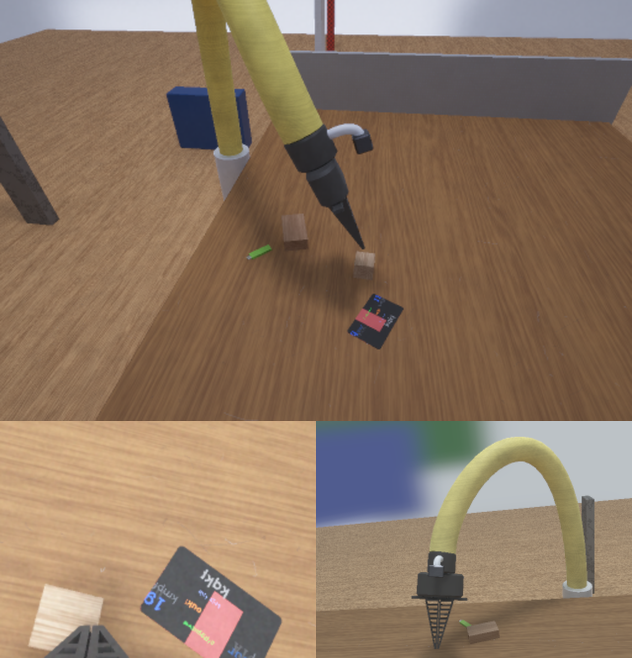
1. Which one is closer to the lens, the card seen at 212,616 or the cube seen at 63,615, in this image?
The cube
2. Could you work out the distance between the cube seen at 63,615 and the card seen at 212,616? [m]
0.104 meters
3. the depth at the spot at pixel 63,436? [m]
0.248 meters
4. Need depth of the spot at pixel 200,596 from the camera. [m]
0.247 meters
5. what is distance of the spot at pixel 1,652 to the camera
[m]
0.200 meters
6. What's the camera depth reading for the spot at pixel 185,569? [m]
0.249 meters
